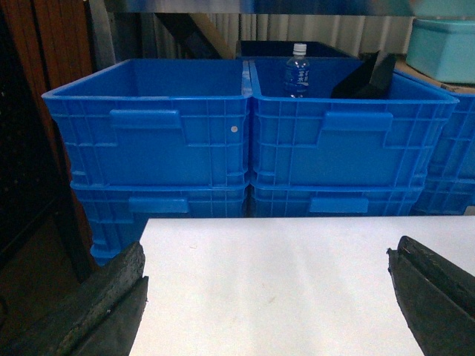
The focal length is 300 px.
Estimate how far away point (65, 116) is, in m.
0.447
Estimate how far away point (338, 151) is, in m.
0.488
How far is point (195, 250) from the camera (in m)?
0.458
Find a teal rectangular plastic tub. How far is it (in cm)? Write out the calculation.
Pixel: (142, 122)
Edges: (56, 121), (247, 123)
Span in the image = √((247 - 56)² + (123 - 121)²) = 191 px
True span ≈ 29.3 cm
Depth = focal length · true span / span in the image = 300 · 29.3 / 191 = 46.0 cm
